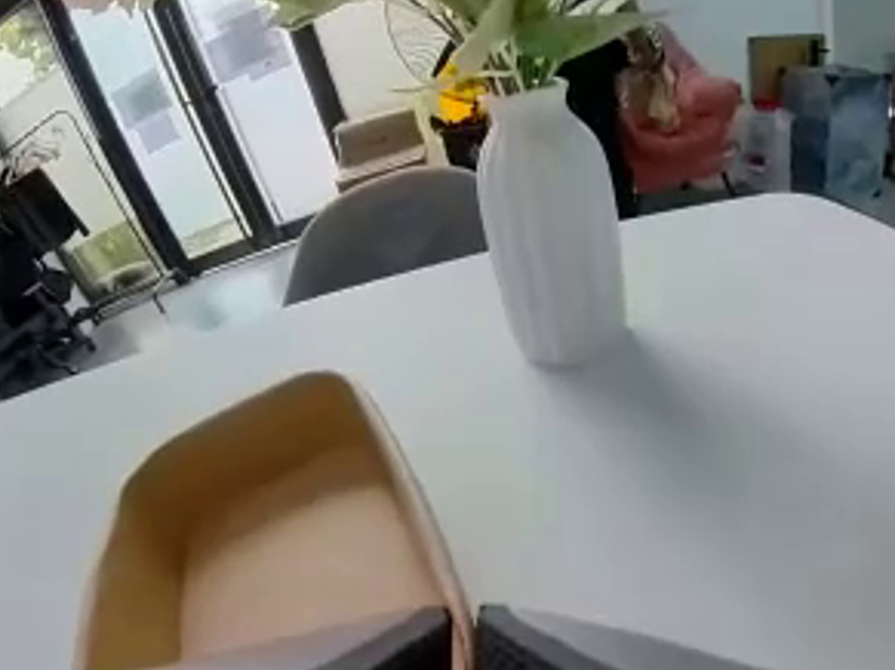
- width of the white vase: 2.1 in
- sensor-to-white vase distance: 6.7 in
